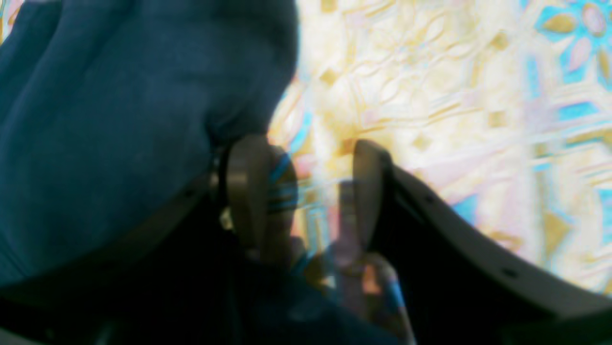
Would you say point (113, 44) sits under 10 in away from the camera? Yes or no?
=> Yes.
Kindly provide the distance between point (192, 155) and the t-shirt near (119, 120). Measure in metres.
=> 0.04 m.
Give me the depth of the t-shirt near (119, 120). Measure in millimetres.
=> 124 mm.
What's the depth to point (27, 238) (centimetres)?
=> 13 cm.
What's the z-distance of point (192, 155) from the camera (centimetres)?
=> 12 cm.
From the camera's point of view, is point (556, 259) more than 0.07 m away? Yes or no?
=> Yes.
